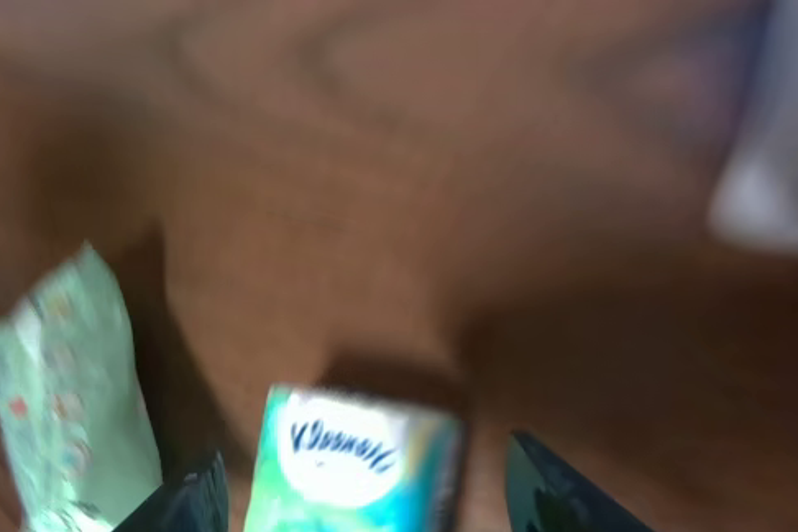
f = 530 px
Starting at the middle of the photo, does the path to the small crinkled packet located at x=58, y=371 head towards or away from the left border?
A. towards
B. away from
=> A
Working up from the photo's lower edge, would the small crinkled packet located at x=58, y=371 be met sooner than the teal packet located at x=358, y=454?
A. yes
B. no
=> B
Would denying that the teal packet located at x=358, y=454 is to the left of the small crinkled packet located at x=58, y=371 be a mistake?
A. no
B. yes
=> A
